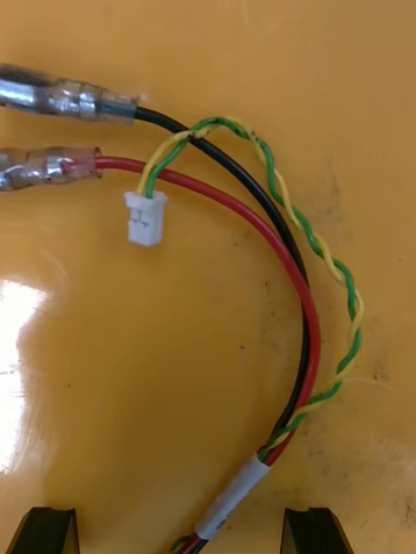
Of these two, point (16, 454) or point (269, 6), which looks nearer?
point (269, 6)

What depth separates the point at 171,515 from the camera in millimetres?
101

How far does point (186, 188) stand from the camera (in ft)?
0.256

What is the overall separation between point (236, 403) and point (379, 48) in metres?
0.068

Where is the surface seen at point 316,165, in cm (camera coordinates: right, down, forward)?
(1.8, -1.9, 8.0)

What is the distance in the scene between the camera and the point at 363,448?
9.8cm

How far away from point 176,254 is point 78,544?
0.072 metres

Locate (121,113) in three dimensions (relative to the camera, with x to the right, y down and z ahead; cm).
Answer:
(-1.4, -2.6, 7.3)

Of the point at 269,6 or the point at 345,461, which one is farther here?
the point at 345,461

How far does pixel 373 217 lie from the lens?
8.3 cm

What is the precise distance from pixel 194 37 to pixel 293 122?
0.068 ft

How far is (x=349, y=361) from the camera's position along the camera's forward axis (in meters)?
0.087

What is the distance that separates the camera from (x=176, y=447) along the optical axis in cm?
9.5

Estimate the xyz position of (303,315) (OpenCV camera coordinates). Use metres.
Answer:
(0.018, 0.007, 0.087)

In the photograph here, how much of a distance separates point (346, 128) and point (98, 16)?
43 millimetres

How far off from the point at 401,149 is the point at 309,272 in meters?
0.026

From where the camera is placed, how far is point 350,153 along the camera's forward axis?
0.262ft

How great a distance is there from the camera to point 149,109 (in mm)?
73

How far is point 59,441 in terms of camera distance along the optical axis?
93mm
